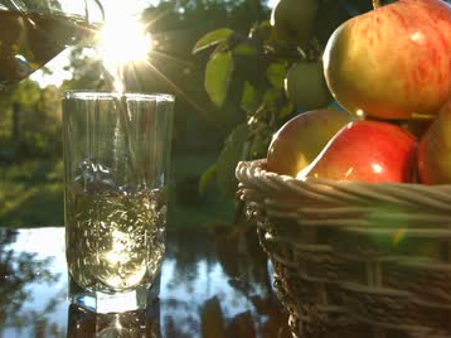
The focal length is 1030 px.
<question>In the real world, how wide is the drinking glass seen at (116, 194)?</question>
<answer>around 2.2 inches</answer>
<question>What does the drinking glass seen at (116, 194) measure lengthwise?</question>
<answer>around 4.7 inches</answer>
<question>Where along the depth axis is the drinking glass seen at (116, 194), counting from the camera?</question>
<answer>around 22.3 inches</answer>
